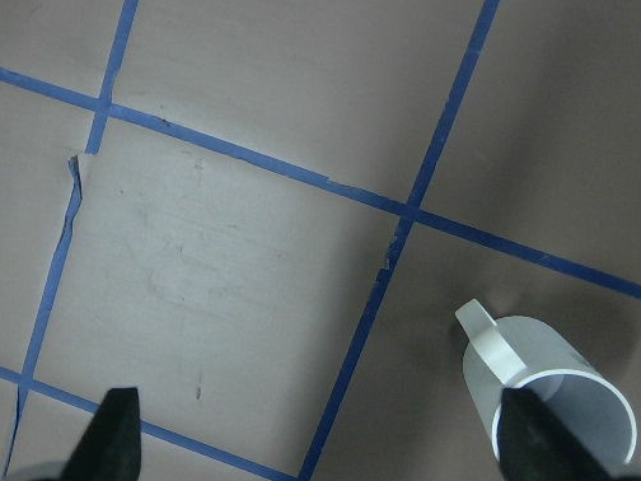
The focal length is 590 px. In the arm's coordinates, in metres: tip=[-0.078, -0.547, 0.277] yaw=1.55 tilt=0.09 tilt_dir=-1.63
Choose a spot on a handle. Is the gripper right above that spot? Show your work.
Handle: pixel (478, 325)
Going straight down, the gripper lands at: (323, 225)
Gap right in the image ≈ 0.101 m
Gap up in the image ≈ -0.058 m
Image right, in the arm's axes = (cos(yaw), sin(yaw)) = (cos(1.55), sin(1.55)) = (0.021, 1.000)
Image up, in the arm's axes = (-sin(yaw), cos(yaw)) = (-1.000, 0.021)
Move = gap right × image right + gap up × image up = 0.101 × (0.021, 1.000) + (-0.058) × (-1.000, 0.021) = (0.060, 0.100) m
New position = tip + move = (-0.078, -0.547) + (0.060, 0.100) = (-0.018, -0.447) m
Distance to move = √(0.060² + 0.100²) = 0.117 m
Lined up (within 0.02 m)? 0.117 ≥ 0.02, so no
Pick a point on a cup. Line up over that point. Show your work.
Cup: pixel (513, 353)
Going straight down, the gripper lands at: (323, 225)
Gap right in the image ≈ 0.114 m
Gap up in the image ≈ -0.066 m
Image right, in the arm's axes = (cos(yaw), sin(yaw)) = (cos(1.55), sin(1.55)) = (0.021, 1.000)
Image up, in the arm's axes = (-sin(yaw), cos(yaw)) = (-1.000, 0.021)
Move = gap right × image right + gap up × image up = 0.114 × (0.021, 1.000) + (-0.066) × (-1.000, 0.021) = (0.068, 0.113) m
New position = tip + move = (-0.078, -0.547) + (0.068, 0.113) = (-0.010, -0.434) m
Distance to move = √(0.068² + 0.113²) = 0.132 m
Lined up before the move (within 0.02 m)? 0.132 ≥ 0.02, so no
